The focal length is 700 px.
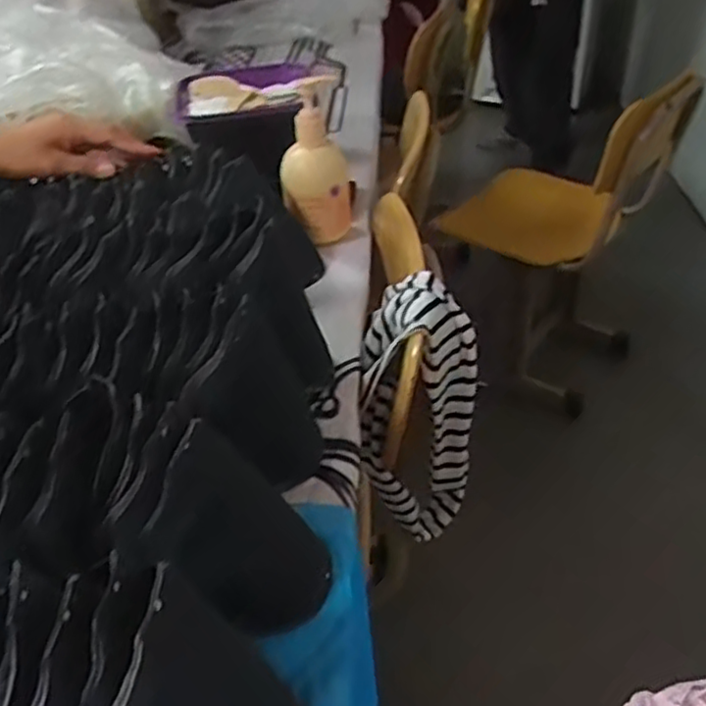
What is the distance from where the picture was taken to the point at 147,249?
54.0 cm

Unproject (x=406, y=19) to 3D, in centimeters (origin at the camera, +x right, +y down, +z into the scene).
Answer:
(18.0, -112.3, 234.6)

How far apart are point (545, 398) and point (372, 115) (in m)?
0.653

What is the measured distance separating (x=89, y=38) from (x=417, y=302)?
0.747 meters

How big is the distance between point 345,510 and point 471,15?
1.416m

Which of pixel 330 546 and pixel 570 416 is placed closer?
pixel 330 546

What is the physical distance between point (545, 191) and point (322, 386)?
29.43 inches

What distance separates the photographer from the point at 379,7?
4.524 feet

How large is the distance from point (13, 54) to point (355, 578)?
32.22 inches

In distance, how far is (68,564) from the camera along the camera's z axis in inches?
14.81

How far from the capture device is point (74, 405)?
423 millimetres

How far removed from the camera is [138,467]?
375 millimetres

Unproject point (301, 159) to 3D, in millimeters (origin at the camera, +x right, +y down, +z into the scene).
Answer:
(-53, -200, 722)

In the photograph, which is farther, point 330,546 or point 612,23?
point 612,23

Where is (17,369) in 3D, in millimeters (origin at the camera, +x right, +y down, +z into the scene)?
(-216, 10, 448)

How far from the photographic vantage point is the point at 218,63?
51.37 inches

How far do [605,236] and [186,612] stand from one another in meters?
1.014

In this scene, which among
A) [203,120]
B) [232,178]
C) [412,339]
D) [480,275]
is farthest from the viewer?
[480,275]

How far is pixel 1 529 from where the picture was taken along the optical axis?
0.369 metres

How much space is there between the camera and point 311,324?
0.604 metres

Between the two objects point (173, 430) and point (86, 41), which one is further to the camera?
point (86, 41)

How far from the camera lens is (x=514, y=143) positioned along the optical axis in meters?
1.870

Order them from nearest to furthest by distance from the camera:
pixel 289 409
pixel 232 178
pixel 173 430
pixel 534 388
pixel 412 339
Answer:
pixel 173 430, pixel 289 409, pixel 412 339, pixel 232 178, pixel 534 388
